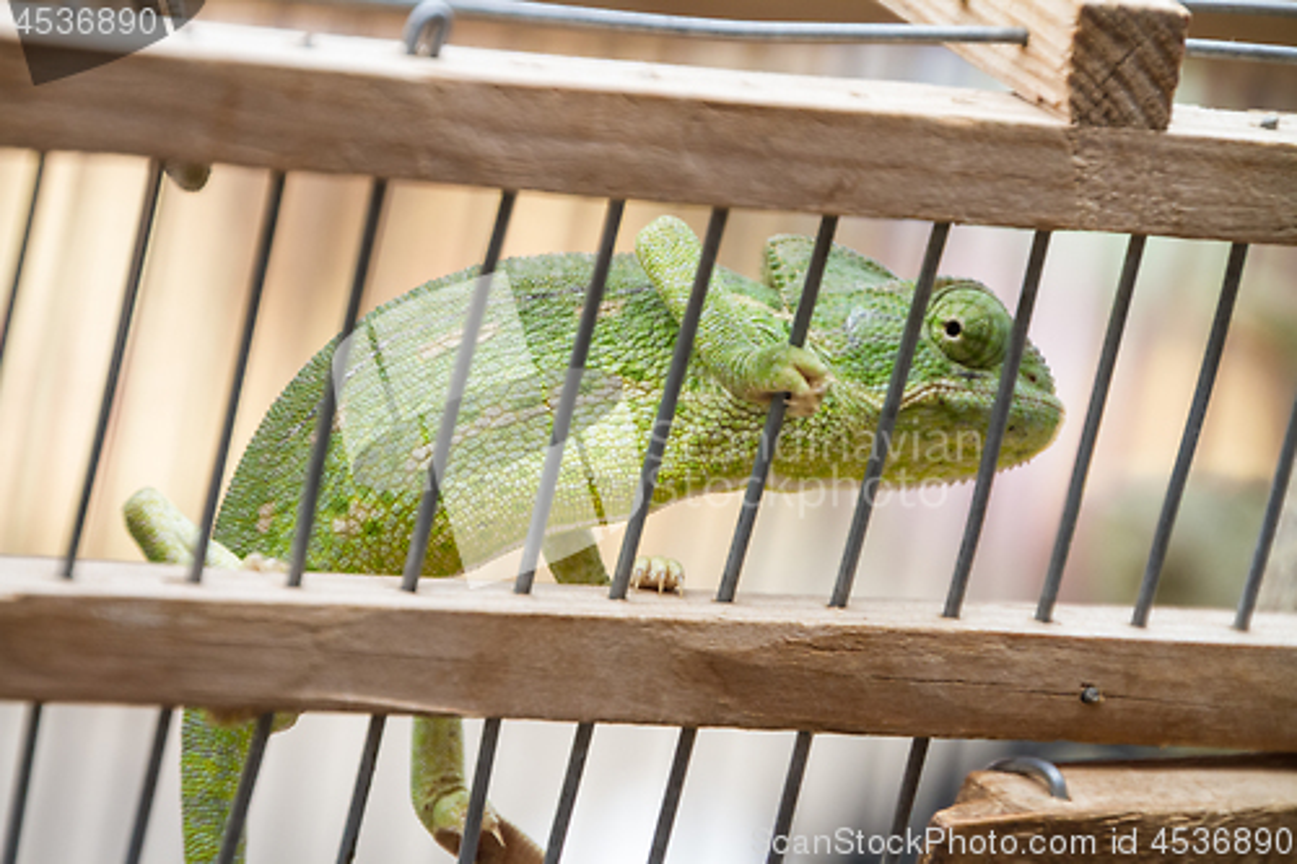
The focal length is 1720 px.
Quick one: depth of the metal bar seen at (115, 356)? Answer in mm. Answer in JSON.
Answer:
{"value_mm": 235}
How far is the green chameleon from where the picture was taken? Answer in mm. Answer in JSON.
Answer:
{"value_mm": 304}
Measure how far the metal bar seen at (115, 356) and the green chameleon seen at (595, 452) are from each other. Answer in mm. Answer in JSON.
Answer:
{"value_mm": 94}
